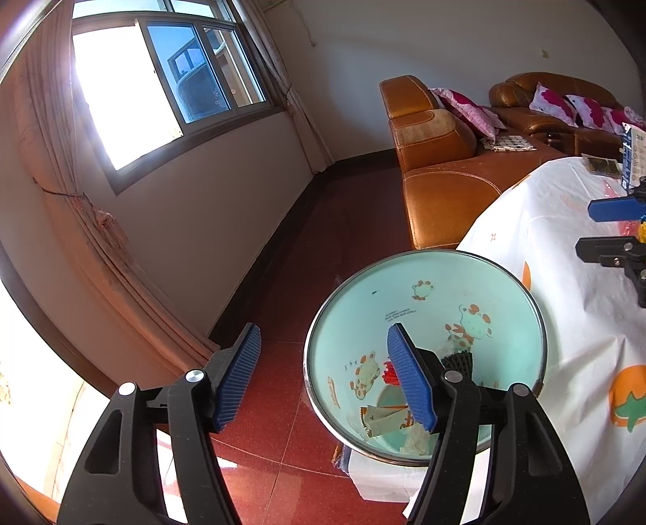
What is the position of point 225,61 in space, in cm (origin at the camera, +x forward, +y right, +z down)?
(141.8, -80.4, -168.0)

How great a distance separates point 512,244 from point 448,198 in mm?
544

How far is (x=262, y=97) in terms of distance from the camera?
6.103 ft

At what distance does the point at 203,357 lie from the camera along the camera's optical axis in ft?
2.727

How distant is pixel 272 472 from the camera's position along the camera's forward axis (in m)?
0.582

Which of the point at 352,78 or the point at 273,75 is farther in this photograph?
the point at 352,78

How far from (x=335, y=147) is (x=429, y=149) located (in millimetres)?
1685

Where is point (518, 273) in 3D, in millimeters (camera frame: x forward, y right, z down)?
(236, 239, 9)

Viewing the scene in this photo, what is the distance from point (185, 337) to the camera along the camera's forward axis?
770 millimetres

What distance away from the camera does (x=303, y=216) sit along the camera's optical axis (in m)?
2.051

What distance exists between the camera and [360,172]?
8.057 feet

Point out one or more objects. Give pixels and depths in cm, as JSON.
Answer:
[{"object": "pale green trash bin", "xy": [444, 282], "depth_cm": 27.5}, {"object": "floor", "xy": [323, 226], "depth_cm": 180.5}]

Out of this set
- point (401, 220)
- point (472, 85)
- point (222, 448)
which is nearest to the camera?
point (222, 448)

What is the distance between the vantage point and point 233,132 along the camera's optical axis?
136.1 cm

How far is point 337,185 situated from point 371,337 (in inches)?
88.52

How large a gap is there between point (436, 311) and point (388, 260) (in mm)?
105

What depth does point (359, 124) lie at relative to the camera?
2.268m

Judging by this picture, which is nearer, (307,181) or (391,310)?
(391,310)
